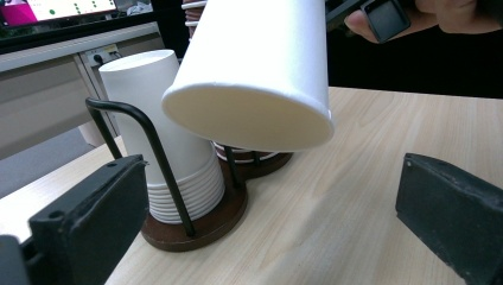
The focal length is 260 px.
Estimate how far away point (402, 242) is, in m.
0.187
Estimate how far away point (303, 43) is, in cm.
9.6
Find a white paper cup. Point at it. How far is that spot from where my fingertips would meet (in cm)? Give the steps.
Where the fingertips would meet: pixel (274, 157), depth ~ 11.2 cm
White paper cup: pixel (244, 97), depth ~ 8.8 cm
Ahead = object depth - fingertip depth = 8.8 - 11.2 = -2.4 cm
Right of the fingertips ~ -1.2 cm
Down from the fingertips ~ -2.2 cm
Distance = sqrt(ahead**2 + right**2 + down**2) = sqrt((-2.4)**2 + (-1.2)**2 + (-2.2)**2) = 3.5 cm
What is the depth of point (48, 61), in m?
1.234
